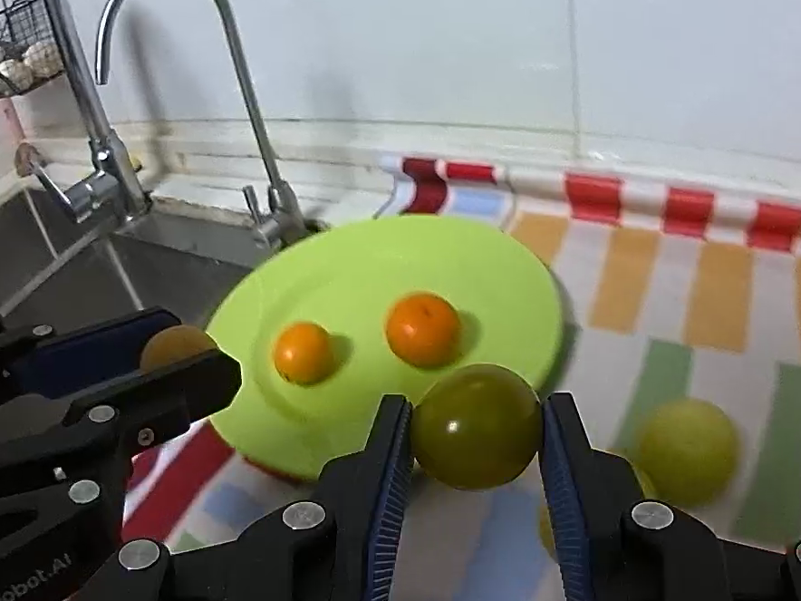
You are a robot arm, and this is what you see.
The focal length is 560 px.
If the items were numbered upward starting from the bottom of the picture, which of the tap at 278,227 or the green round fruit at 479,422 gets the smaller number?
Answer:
the green round fruit
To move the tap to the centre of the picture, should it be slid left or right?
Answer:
right
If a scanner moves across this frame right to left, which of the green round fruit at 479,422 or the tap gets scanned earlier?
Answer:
the green round fruit
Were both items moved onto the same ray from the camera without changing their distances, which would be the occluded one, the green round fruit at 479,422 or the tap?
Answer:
the tap
